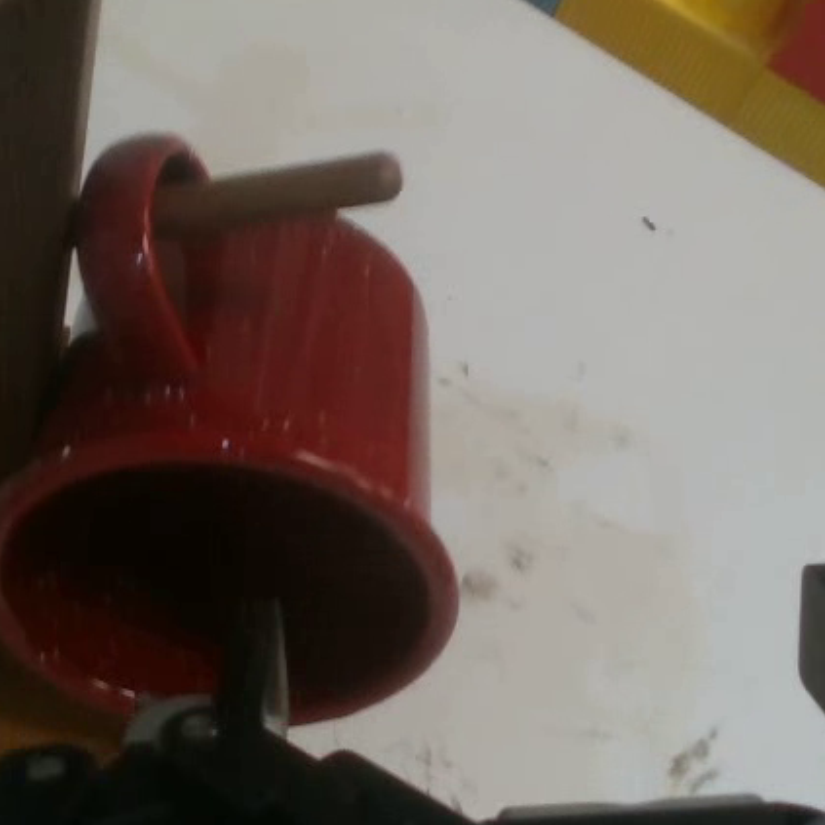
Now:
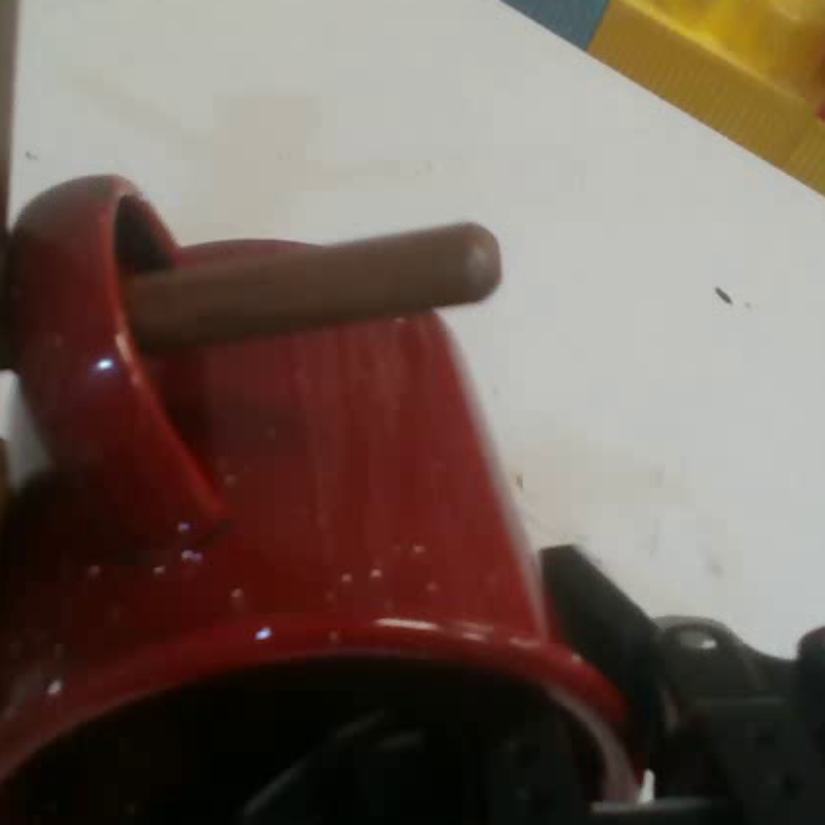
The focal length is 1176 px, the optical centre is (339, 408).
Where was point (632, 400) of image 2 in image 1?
[561, 311]
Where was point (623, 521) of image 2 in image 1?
[545, 405]
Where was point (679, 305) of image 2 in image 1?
[607, 233]
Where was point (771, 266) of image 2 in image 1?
[690, 201]
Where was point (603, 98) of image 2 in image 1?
[555, 54]
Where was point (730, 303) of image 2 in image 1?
[654, 230]
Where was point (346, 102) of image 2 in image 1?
[329, 57]
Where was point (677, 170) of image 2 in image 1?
[615, 118]
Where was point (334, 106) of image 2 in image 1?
[319, 60]
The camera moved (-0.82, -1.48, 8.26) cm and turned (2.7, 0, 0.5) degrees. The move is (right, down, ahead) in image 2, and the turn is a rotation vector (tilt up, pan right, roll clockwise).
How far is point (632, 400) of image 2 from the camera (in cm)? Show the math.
Match in image 1: (561, 311)
Lens distortion: small
With the camera's turn undone = (561, 311) rotated by (-2.7, 0, -0.5) degrees = (560, 365)
Disparity in x = 560 - 632 = -72 px
Pixels from centre = 560 - 339 = 221 px
Depth = (focal length * move right - pixels from centre * move ahead) / disparity = (1176 * (-0.82) - 221 * 8.26) / (-72) = (-964.32 - 1825.46) / (-72) = -2789.78 / (-72) = 38.7 cm
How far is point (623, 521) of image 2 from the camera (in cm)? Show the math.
Match in image 1: (545, 405)
Lens distortion: small
With the camera's turn undone = (545, 405) rotated by (-2.7, 0, -0.5) degrees = (545, 459)
Disparity in x = 545 - 623 = -78 px
Pixels from centre = 545 - 339 = 206 px
Depth = (focal length * move right - pixels from centre * move ahead) / disparity = (1176 * (-0.82) - 206 * 8.26) / (-78) = (-964.32 - 1701.56) / (-78) = -2665.88 / (-78) = 34.2 cm
